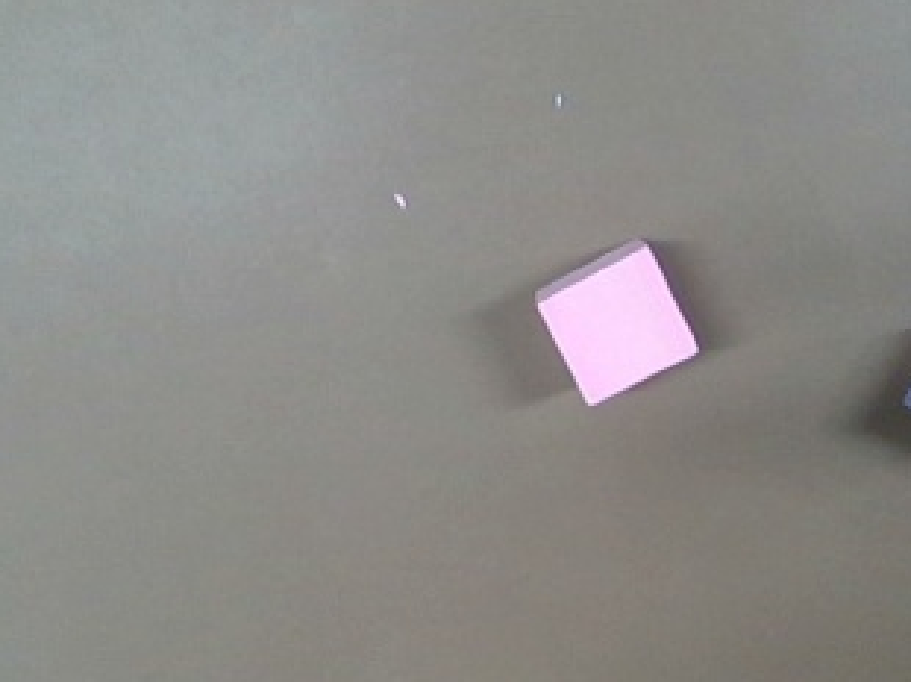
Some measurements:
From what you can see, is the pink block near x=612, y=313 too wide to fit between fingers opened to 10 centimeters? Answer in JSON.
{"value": false}

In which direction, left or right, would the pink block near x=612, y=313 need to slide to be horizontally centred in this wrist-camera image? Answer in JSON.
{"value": "left"}

